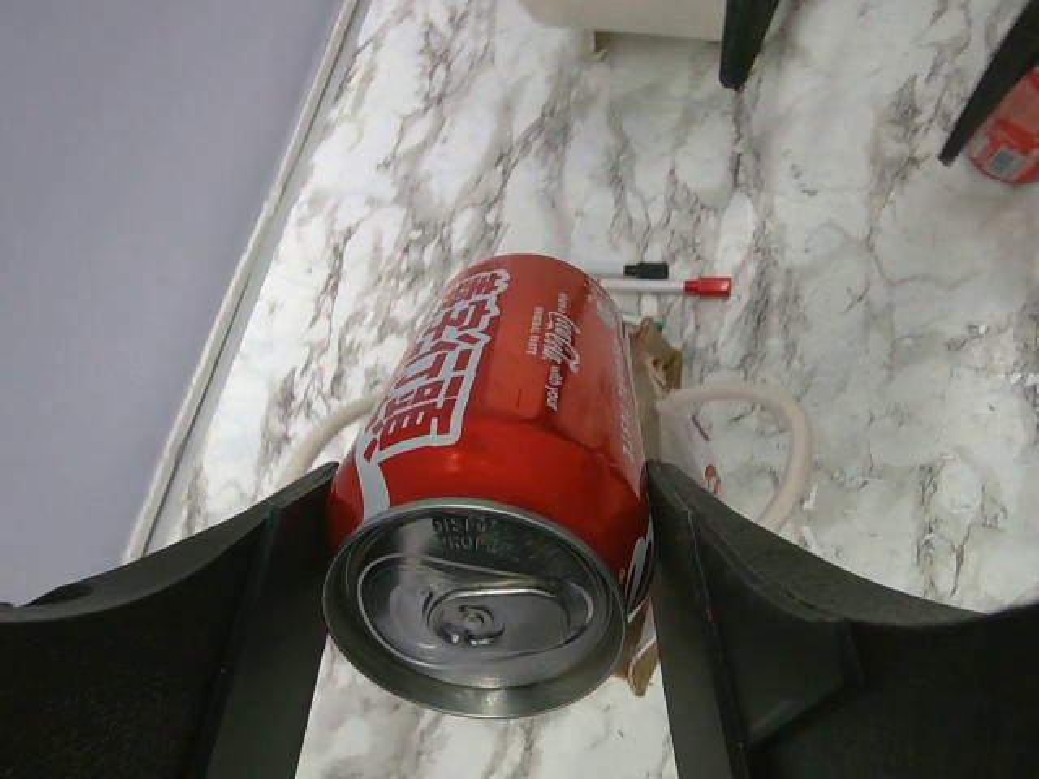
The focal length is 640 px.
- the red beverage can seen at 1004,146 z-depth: 40.6 centimeters
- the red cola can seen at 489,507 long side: 11.4 centimeters
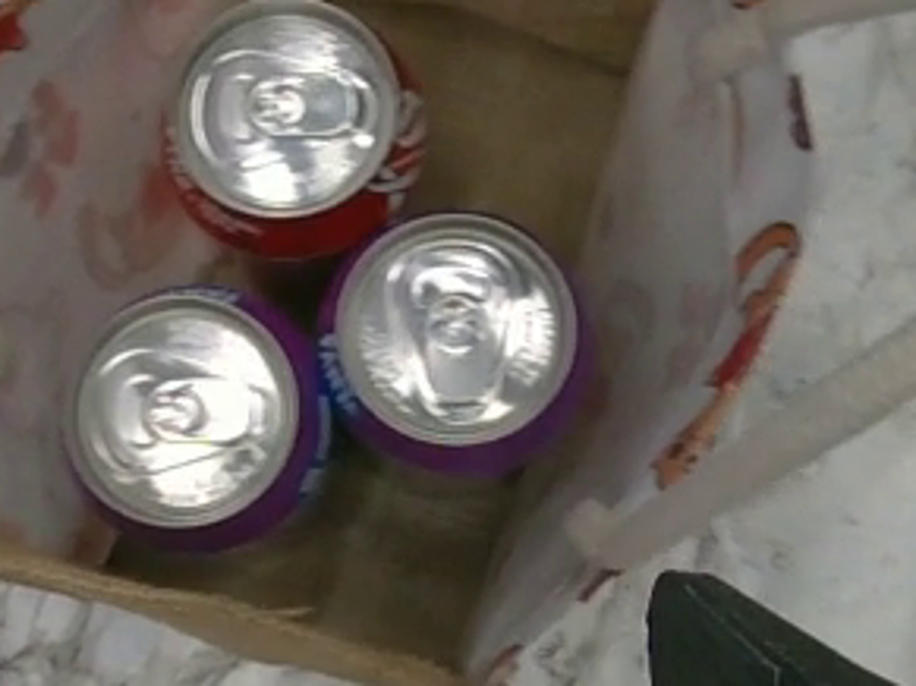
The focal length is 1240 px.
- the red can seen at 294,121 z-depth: 28.9 centimeters
